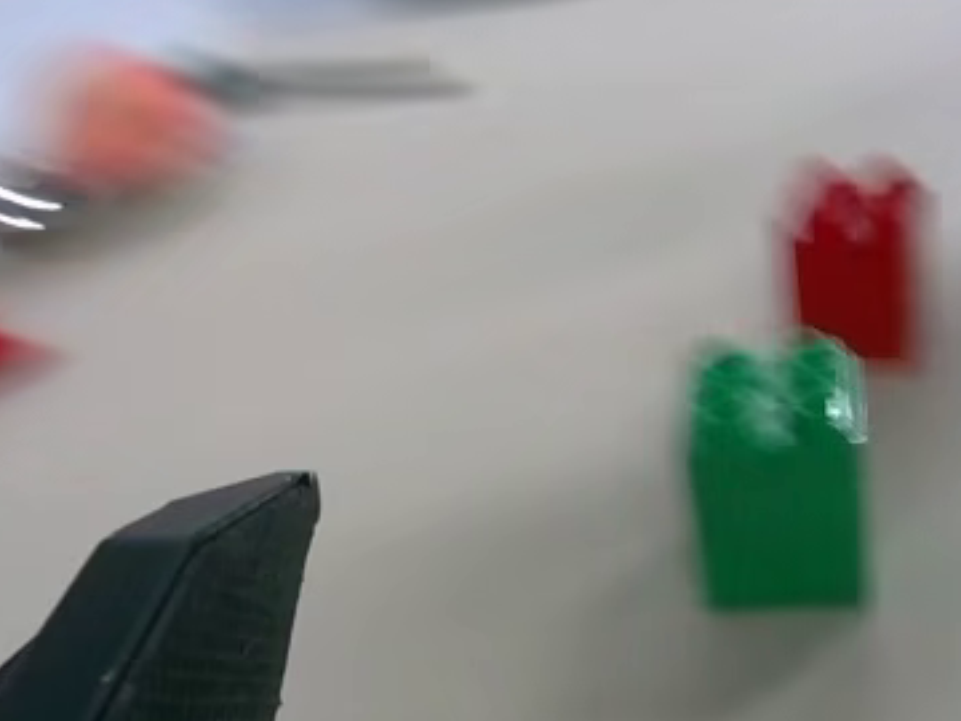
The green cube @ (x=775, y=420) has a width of 1.3 in.
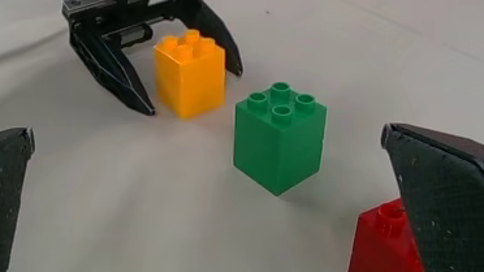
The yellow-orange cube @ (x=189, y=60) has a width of 1.6 in.
